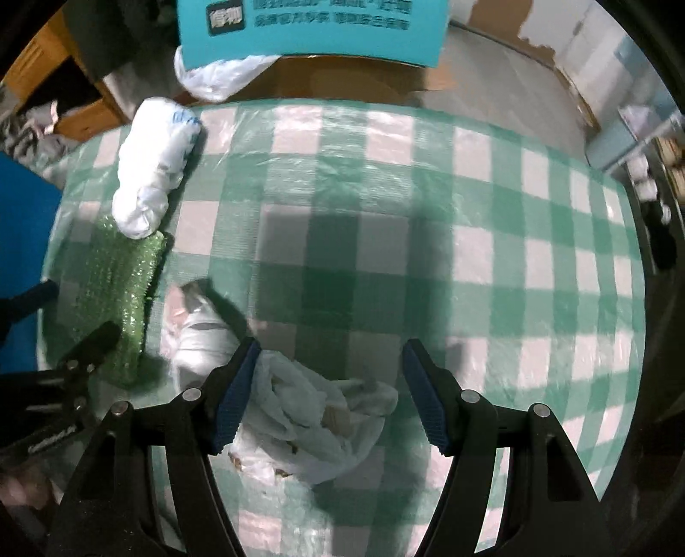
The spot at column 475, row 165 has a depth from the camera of 14.9 centimetres.
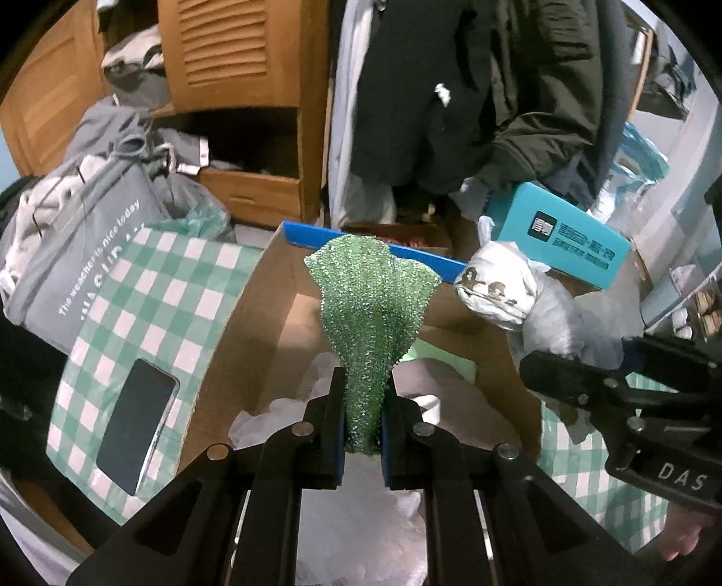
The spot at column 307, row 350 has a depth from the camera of 28.4 centimetres.
